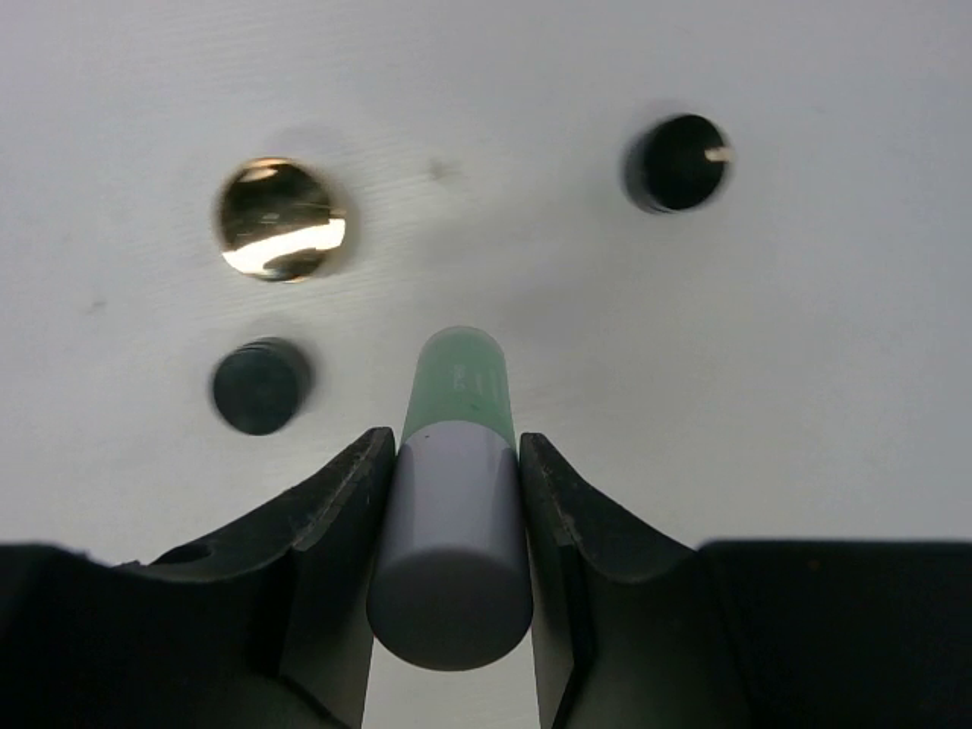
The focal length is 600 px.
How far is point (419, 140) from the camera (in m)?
0.300
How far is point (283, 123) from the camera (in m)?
0.293
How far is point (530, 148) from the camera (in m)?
0.305
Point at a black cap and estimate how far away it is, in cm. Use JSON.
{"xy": [261, 383], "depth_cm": 29.0}
